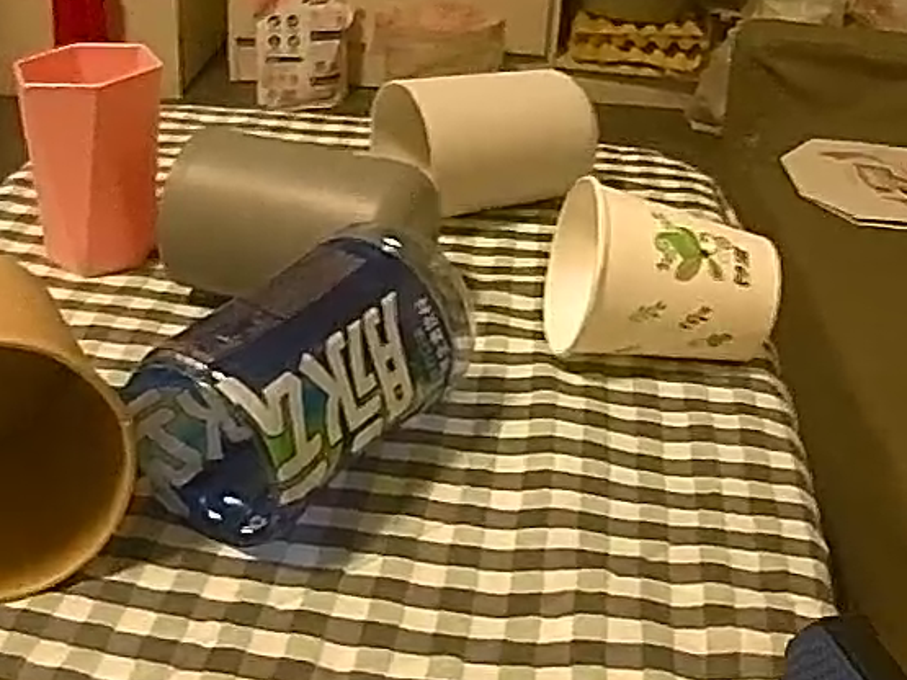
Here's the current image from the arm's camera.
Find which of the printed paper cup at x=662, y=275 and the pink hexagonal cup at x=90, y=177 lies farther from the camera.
The pink hexagonal cup
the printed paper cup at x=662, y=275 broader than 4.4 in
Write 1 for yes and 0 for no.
0
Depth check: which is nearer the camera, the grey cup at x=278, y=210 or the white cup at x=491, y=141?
The grey cup
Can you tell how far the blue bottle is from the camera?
11.4 in
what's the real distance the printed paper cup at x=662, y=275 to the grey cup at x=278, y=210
5.9 in
